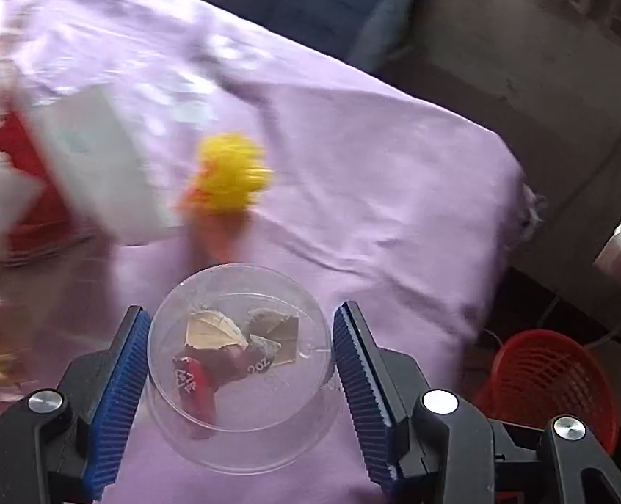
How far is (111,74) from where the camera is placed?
0.34 meters

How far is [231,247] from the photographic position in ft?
0.82

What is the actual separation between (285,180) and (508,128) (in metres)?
0.99

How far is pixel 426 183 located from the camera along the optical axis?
1.059ft

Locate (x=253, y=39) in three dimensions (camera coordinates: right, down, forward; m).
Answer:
(-0.055, -0.218, 0.427)

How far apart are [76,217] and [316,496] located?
17.4cm

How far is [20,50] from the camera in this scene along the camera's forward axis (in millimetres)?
343

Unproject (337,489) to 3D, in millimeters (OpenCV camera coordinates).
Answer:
(14, 97, 166)

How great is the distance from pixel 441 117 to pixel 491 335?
1018mm

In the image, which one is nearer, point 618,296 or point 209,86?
point 209,86

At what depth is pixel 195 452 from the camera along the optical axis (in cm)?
11.5

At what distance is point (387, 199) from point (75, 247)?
0.657 ft

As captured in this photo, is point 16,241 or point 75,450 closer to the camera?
point 75,450

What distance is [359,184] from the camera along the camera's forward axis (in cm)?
31.1

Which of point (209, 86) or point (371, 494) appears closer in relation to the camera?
point (371, 494)

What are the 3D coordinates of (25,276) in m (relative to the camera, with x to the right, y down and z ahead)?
(-0.146, 0.016, 0.200)

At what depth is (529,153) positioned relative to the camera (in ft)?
3.57

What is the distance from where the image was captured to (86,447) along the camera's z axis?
0.07 m

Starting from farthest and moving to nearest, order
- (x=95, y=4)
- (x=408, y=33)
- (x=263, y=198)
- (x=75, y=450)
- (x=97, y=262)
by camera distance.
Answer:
(x=408, y=33) > (x=95, y=4) > (x=263, y=198) > (x=97, y=262) > (x=75, y=450)

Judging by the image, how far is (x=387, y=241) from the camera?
27.4 cm

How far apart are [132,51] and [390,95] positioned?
0.25m

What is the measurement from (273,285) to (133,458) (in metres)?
0.10

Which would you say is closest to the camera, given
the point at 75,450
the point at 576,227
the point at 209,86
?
the point at 75,450
